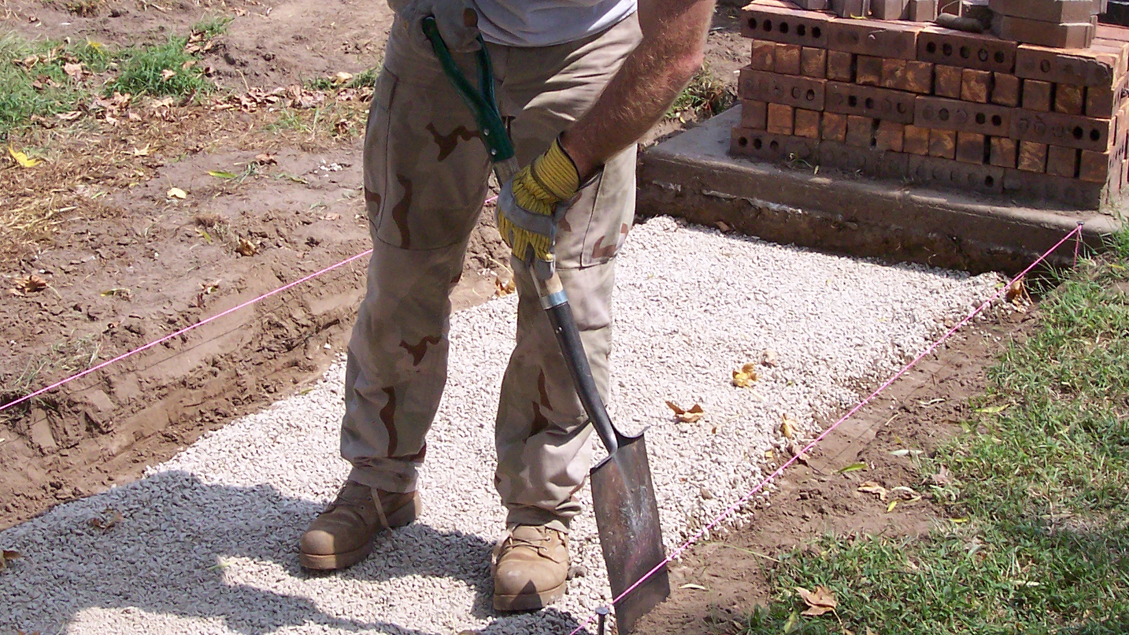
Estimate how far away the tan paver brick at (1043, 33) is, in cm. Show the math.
Endpoints: (991, 27), (1095, 36)
Actual span ≈ 34.1 cm
Span in the image = √((1095 − 991)² + (36 − 27)²) = 104 px
Focal length ≈ 1540 px
Depth = focal length × actual span ÷ span in the image = 1540 × 34.1 ÷ 104 = 504.9 cm
